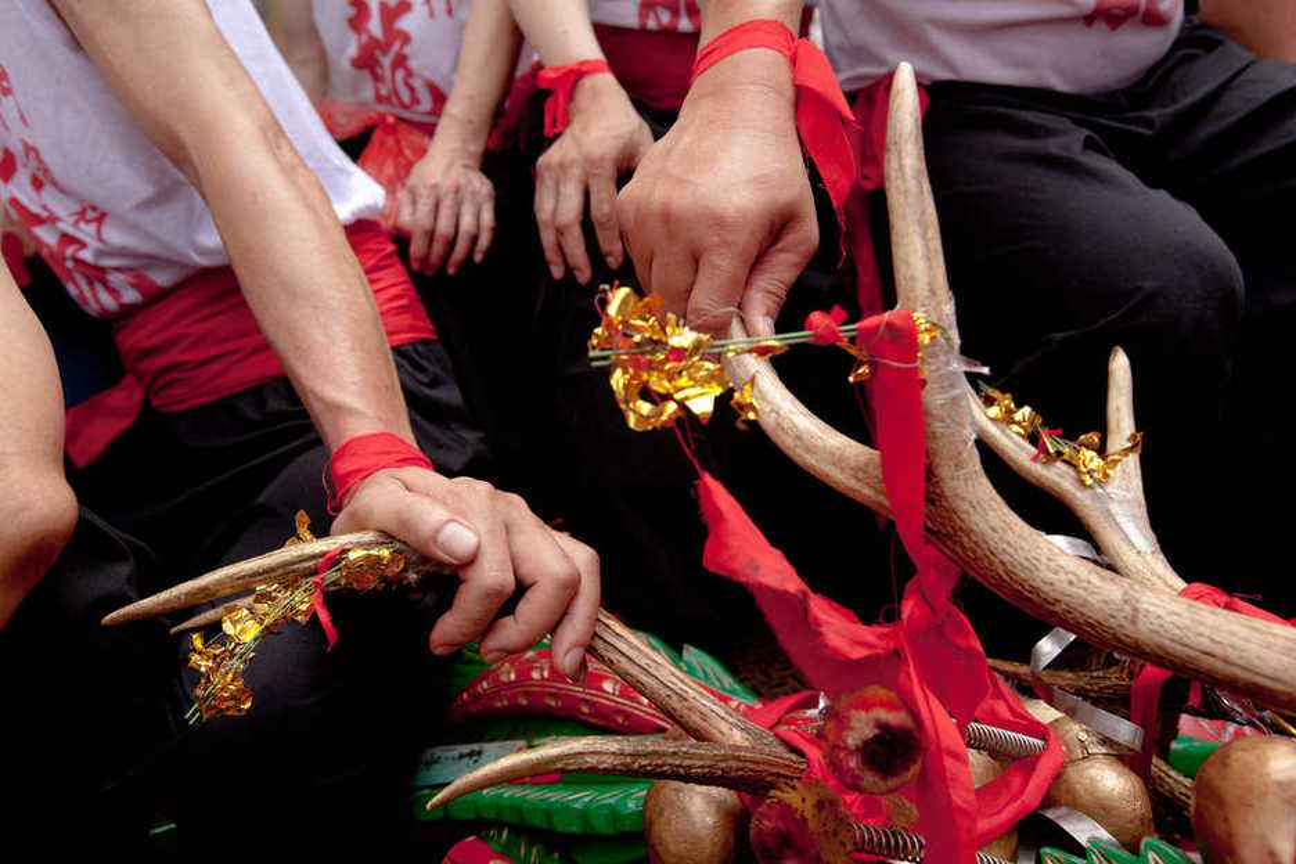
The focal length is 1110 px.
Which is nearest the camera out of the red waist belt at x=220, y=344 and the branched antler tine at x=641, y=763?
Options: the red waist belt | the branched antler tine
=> the branched antler tine
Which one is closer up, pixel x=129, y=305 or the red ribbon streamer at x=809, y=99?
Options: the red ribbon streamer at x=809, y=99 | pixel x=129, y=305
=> the red ribbon streamer at x=809, y=99
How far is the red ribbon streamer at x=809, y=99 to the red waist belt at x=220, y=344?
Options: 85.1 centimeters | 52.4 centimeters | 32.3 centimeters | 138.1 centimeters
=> 52.4 centimeters
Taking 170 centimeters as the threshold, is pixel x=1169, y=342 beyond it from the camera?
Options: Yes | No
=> No
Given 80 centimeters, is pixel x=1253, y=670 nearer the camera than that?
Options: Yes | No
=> Yes
